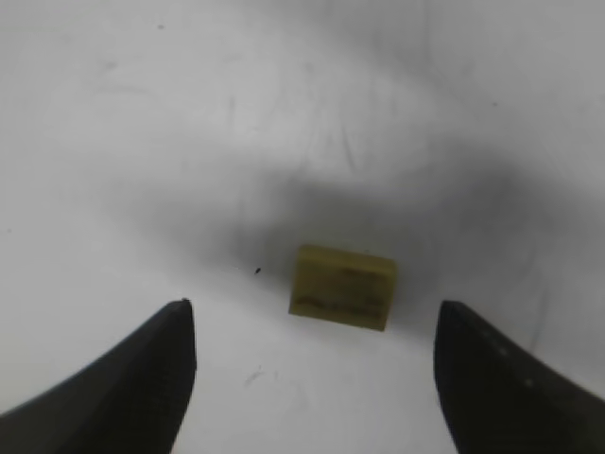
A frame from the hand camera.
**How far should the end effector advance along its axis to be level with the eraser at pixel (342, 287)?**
approximately 0.028m

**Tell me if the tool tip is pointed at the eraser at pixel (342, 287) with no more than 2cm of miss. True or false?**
true

